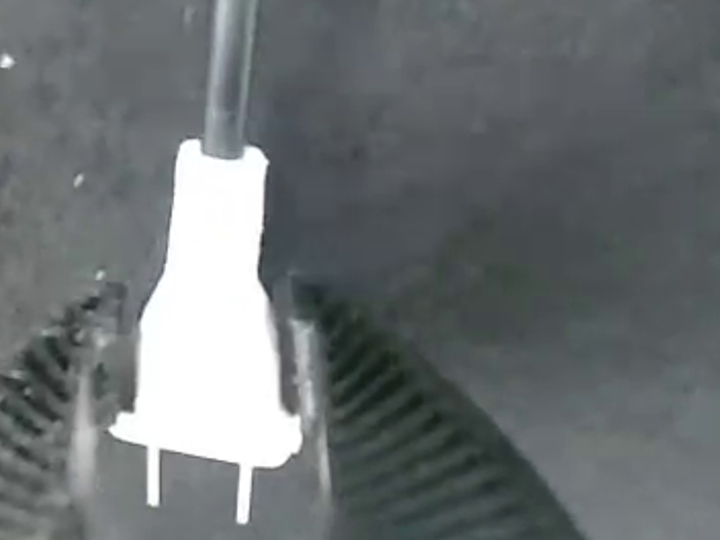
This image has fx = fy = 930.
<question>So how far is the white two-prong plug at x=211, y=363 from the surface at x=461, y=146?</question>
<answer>Approx. 44mm.</answer>
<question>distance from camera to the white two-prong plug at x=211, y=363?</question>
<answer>Approx. 121mm.</answer>
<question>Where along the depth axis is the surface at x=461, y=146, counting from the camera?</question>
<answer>Approx. 126mm.</answer>
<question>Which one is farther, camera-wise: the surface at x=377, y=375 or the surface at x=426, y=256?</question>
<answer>The surface at x=426, y=256.</answer>
